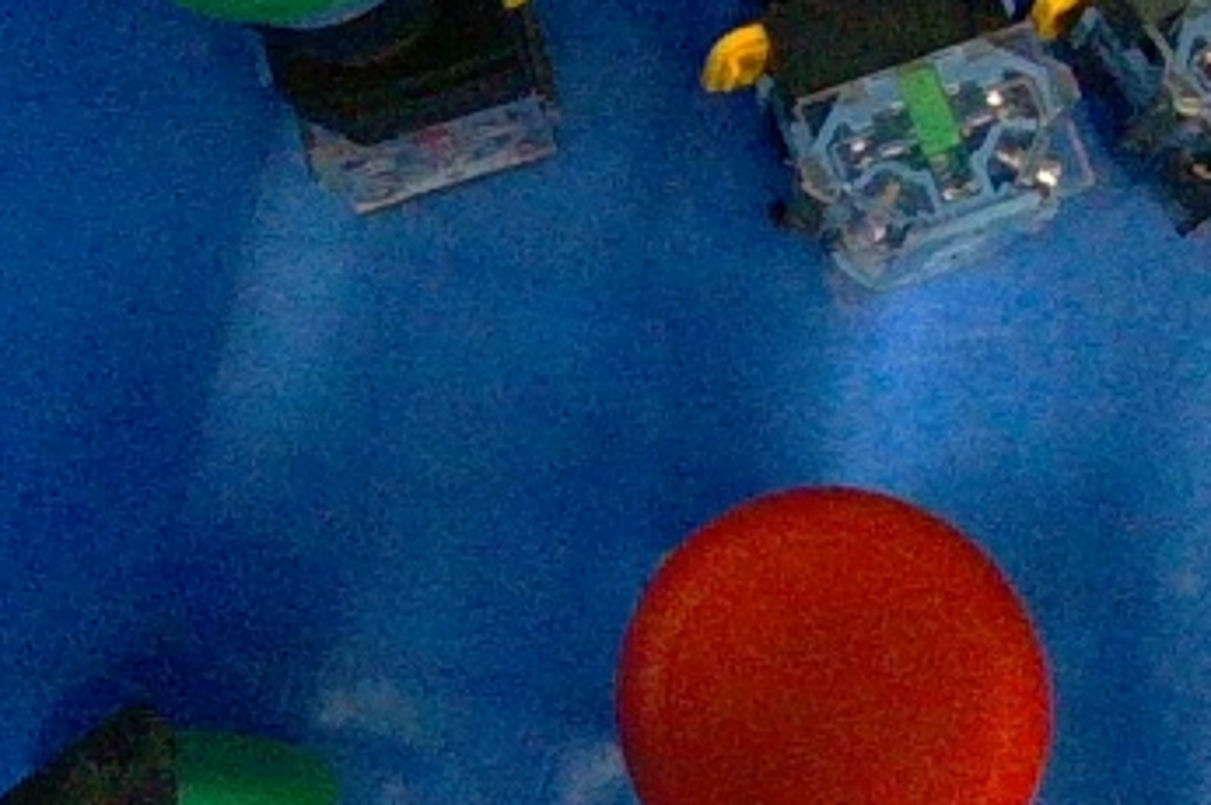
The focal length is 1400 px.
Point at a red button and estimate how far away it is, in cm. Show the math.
Pixel: (831, 680)
Edges: (621, 705), (1048, 705)
Apparent size = 1048 - 621 = 427 px
Real size ≈ 3.7 cm
Depth = focal length · real size / apparent size = 1400 · 3.7 / 427 = 12.1 cm
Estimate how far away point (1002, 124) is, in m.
0.175
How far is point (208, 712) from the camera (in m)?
0.197
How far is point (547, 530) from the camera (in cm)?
19.9
